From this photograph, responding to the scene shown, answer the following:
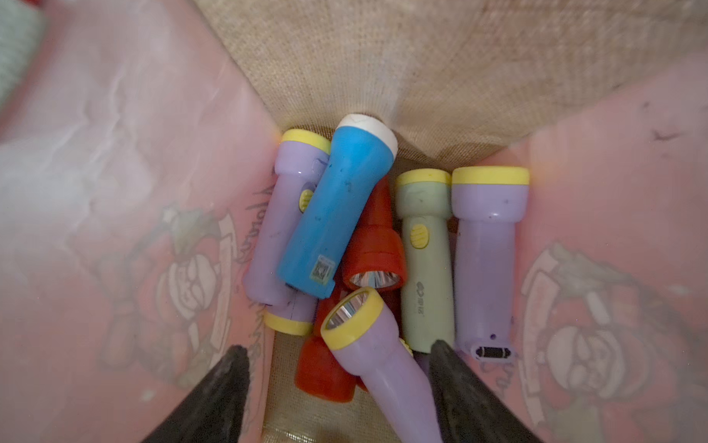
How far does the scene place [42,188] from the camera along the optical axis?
67mm

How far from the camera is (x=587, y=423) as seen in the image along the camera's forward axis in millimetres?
127

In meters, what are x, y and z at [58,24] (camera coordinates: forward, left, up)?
(0.056, 0.071, 0.044)

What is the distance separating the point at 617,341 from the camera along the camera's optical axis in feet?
0.411

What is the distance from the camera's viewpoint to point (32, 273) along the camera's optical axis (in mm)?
68

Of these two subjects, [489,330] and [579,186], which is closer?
[579,186]

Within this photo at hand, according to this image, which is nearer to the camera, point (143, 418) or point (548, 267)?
point (143, 418)

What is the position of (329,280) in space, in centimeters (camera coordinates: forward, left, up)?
(16.8, 1.6, -3.5)

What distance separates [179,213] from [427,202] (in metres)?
0.154

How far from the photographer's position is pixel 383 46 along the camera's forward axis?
97 millimetres

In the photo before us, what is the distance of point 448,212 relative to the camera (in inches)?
7.52

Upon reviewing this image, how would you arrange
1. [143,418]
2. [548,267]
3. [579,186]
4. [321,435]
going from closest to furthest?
[143,418]
[579,186]
[548,267]
[321,435]

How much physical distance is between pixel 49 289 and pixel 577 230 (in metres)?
0.220

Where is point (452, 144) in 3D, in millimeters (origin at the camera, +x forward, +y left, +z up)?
(181, -67, 49)

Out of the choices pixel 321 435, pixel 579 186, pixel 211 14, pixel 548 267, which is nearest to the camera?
pixel 211 14

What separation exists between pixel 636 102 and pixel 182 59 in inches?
6.65

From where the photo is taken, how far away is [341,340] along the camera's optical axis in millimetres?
160

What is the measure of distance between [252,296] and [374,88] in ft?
0.491

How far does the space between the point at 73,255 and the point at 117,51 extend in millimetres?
61

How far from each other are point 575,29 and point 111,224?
163 millimetres

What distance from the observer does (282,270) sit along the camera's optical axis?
0.534 ft

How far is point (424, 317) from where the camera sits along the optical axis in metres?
0.180
